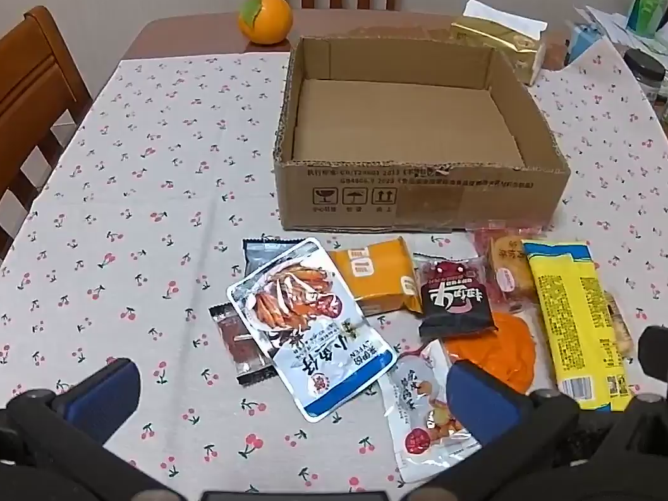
For the squarish orange pack, the width is 5cm.
The estimated width of the glossy white-and-blue pouch is 7cm.
The real-world length of the glossy white-and-blue pouch comes to approximately 12cm.
Seen from the camera, the small black-and-red packet lies at a depth of 33cm.
Going straight from the squarish orange pack at (376, 273) to the corrugated cardboard box at (420, 201) covers 8cm.
